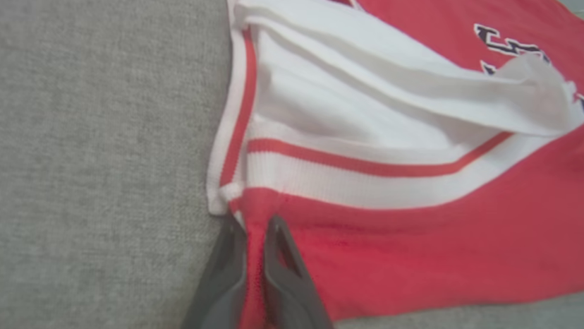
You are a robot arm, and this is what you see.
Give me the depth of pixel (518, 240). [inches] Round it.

5 inches

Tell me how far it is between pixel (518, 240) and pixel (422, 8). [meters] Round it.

0.12 meters

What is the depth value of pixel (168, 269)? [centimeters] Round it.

8 centimeters

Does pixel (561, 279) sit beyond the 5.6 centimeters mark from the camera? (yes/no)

yes

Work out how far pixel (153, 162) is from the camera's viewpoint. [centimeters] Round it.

9 centimeters

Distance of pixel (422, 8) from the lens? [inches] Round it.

7 inches

